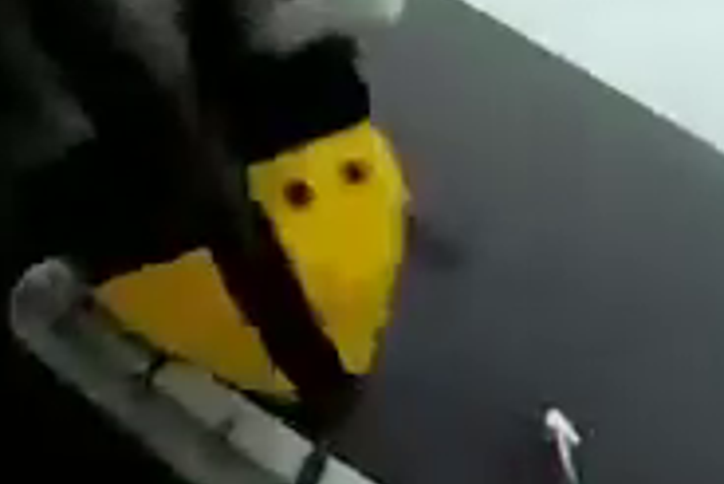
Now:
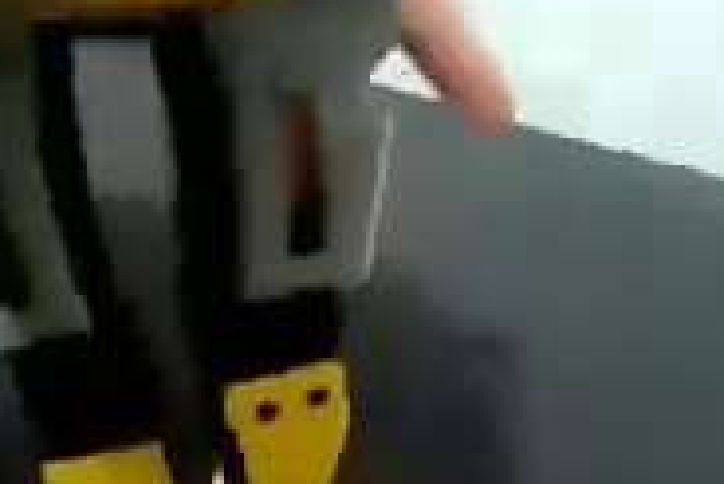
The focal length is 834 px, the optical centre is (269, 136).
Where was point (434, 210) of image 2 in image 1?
[488, 113]
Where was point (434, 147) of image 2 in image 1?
[482, 55]
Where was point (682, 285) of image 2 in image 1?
[700, 245]
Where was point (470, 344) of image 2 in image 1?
[530, 244]
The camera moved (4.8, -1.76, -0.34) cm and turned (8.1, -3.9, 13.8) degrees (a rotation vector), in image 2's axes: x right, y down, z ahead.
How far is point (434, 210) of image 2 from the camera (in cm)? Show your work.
In image 1: (488, 113)
Lens distortion: small
With the camera's turn undone = (488, 113) rotated by (-8.1, 3.9, -13.8) degrees = (552, 171)
Parallax in x = 552 - 434 = 118 px
Pixels from centre = 552 - 269 = 283 px
Depth = (focal length · move right - pixels from centre · move ahead) / parallax = (834 · 4.8 - 283 · (-0.34)) / 118 = (4003.2 - (-96.22)) / 118 = 4099.42 / 118 = 34.7 cm
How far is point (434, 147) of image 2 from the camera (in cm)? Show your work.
In image 1: (482, 55)
Lens distortion: small
With the camera's turn undone = (482, 55) rotated by (-8.1, 3.9, -13.8) degrees = (529, 116)
Parallax in x = 529 - 434 = 95 px
Pixels from centre = 529 - 269 = 260 px
Depth = (focal length · move right - pixels from centre · move ahead) / parallax = (834 · 4.8 - 260 · (-0.34)) / 95 = (4003.2 - (-88.4)) / 95 = 4091.6 / 95 = 43.1 cm
